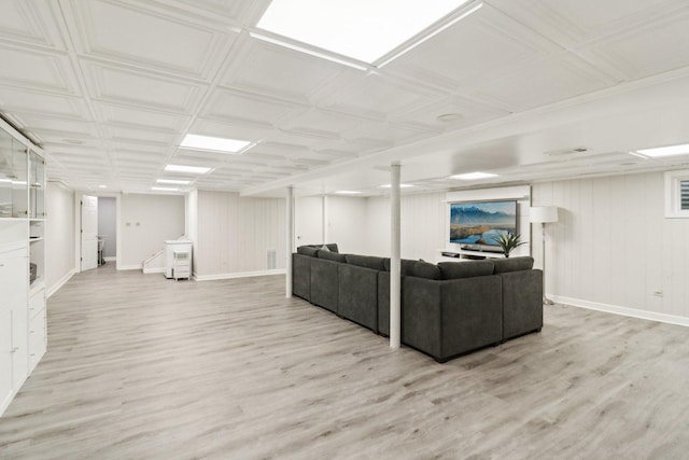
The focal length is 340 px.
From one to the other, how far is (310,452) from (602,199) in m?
6.08

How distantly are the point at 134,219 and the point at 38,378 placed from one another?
328 inches

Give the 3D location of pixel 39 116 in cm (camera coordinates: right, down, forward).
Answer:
(-253, -94, 282)

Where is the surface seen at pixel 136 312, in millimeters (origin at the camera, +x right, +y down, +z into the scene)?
(-3377, 1344, 5512)

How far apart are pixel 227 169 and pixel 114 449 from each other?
4.11 metres

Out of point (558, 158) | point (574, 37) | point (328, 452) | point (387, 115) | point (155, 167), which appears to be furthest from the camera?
point (155, 167)

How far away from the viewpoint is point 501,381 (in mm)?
3123

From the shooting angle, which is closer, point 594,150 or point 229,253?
point 594,150

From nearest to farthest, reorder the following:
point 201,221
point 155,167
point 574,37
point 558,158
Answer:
point 574,37 < point 558,158 < point 155,167 < point 201,221

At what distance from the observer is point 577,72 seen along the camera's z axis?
200 cm

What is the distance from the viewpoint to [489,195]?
724 cm

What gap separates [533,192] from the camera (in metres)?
6.59

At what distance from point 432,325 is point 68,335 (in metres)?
4.53

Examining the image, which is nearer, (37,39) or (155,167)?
(37,39)

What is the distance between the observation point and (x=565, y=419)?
253cm

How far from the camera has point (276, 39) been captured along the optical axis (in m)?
1.66

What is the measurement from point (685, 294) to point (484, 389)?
13.7 ft

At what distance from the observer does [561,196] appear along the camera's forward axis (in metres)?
6.20

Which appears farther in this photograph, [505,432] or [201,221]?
[201,221]

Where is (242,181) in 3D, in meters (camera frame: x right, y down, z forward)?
(-2.10, -1.00, 7.03)

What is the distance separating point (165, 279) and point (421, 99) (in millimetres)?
8351

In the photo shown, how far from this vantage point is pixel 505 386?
304cm

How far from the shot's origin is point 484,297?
3.88 m
